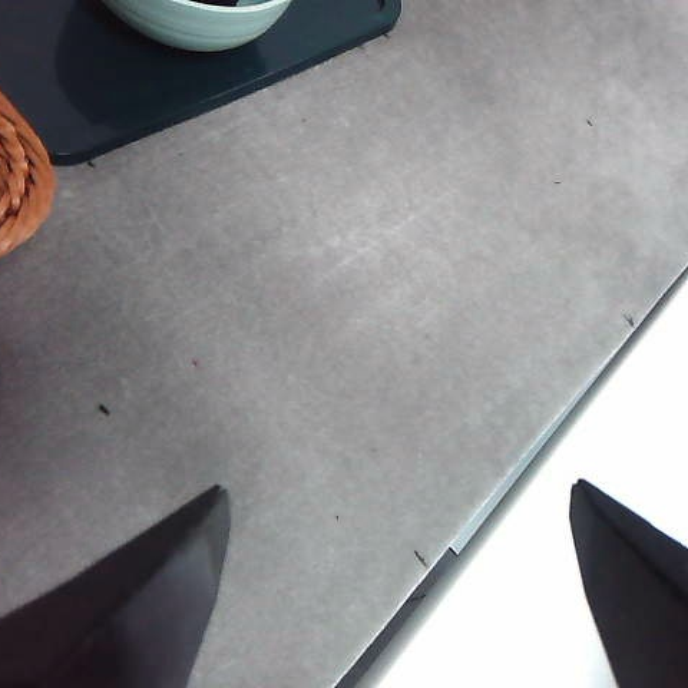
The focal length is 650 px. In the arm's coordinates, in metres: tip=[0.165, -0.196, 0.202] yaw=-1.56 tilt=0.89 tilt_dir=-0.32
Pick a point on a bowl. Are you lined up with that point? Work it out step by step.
Bowl: at (185, 25)
Going straight down, the gripper lands at: (244, 598)
Error right in the picture ≈ -0.065 m
Error up in the picture ≈ 0.252 m
Picture right, in the arm's axes = (cos(yaw), sin(yaw)) = (cos(-1.56), sin(-1.56)) = (0.011, -1.000)
Picture up, in the arm's axes = (-sin(yaw), cos(yaw)) = (1.000, 0.011)
Move = error right · picture right + error up · picture up = -0.065 · (0.011, -1.000) + 0.252 · (1.000, 0.011) = (0.251, 0.068) m
Target = tip + move = (0.165, -0.196) + (0.251, 0.068) = (0.416, -0.128) m
Length of the move = √(0.251² + 0.068²) = 0.260 m
Lined up (within 0.02 m)? 0.260 ≥ 0.02, so no
